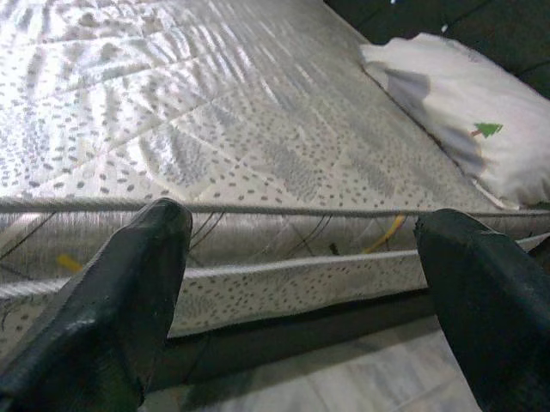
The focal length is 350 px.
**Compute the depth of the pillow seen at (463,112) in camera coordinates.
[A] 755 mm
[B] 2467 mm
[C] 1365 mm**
A

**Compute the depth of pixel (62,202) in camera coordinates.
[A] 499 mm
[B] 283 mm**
B

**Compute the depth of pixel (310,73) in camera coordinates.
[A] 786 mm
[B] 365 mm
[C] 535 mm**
A

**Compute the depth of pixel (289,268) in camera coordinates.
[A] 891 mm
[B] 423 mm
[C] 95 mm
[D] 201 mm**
B

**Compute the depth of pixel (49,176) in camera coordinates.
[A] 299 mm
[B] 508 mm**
A

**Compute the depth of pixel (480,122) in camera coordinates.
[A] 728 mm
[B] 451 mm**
A

